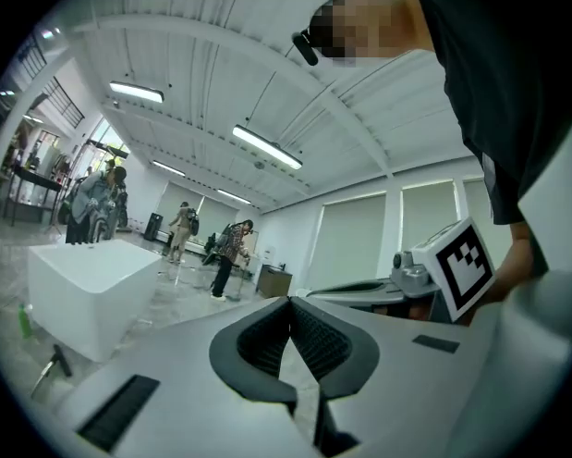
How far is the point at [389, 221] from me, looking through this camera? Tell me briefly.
I'd say 1.77 m.
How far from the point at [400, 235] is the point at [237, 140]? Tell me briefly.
Looks like 3.13 m.
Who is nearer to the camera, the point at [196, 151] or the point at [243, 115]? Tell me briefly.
The point at [243, 115] is closer to the camera.
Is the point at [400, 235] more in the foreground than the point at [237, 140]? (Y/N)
Y.
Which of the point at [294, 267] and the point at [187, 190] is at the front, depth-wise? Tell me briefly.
Looks like the point at [294, 267].
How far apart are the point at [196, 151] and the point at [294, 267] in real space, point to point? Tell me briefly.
I'd say 3.79 m.
